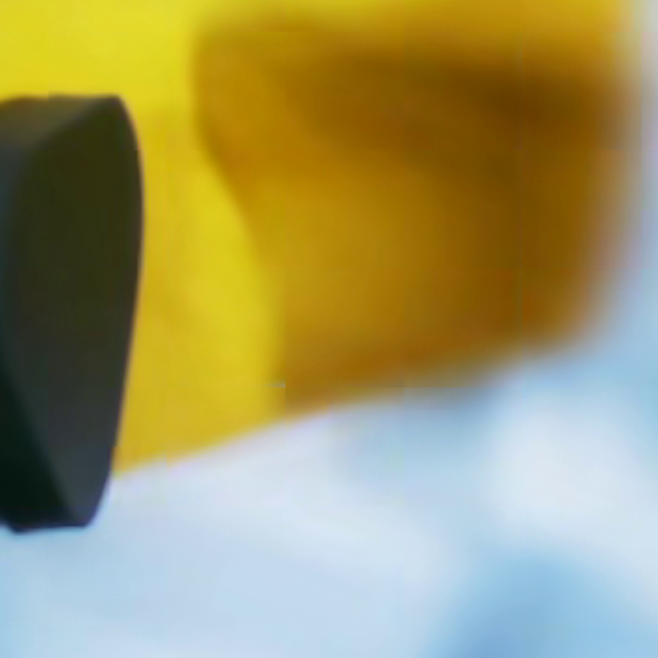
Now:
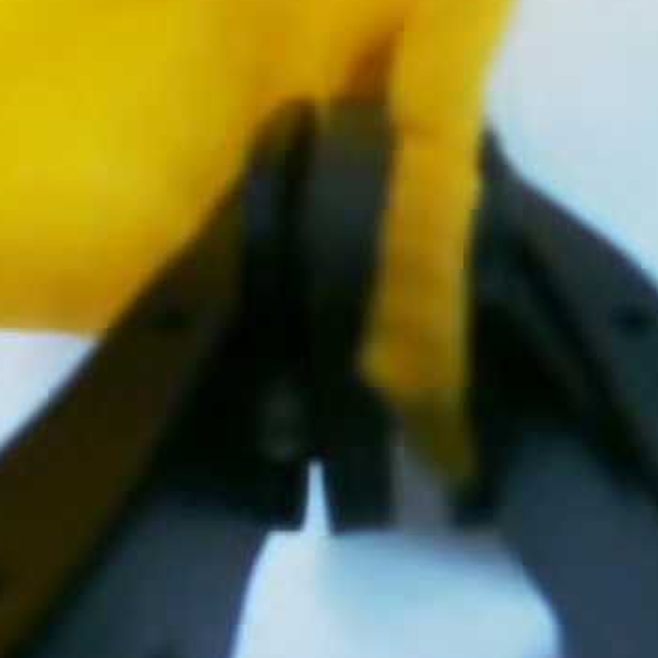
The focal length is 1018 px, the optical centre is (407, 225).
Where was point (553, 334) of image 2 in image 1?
on the gripper
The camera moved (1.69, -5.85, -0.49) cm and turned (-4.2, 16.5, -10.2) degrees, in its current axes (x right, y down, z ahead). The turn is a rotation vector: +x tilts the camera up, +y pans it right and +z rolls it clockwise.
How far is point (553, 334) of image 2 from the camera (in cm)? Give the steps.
In image 1: it moves with the camera, so can't triangulate
Depth by eye ≈ 8.4 cm
